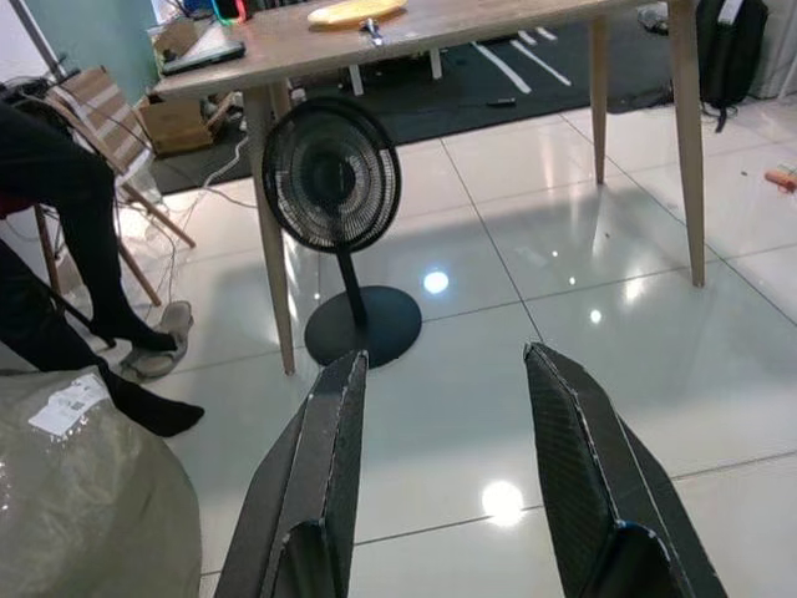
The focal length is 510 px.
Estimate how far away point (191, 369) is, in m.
1.34
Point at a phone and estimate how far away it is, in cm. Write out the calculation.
Location: (226, 52)
Edge pixels: (162, 69), (244, 46)
Span in the image = √((244 − 162)² + (69 − 46)²) = 85 px
Physical span ≈ 14.9 cm
Depth = focal length × physical span / span in the image = 510 × 14.9 / 85 = 89.4 cm
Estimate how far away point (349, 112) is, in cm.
103.9
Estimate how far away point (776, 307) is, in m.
1.16
